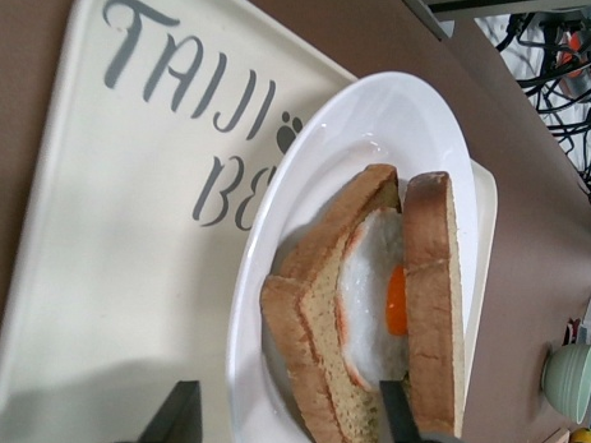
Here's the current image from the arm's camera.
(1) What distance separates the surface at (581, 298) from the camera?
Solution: Somewhere near 905 mm.
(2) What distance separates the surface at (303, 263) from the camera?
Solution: Somewhere near 202 mm.
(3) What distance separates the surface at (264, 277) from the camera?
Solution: Somewhere near 195 mm.
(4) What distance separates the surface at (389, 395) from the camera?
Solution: Somewhere near 145 mm.
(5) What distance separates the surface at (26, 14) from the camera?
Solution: Somewhere near 141 mm.
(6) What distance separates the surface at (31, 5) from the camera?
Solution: Somewhere near 142 mm.
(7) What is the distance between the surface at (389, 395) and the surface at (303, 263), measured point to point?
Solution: 71 mm or so.
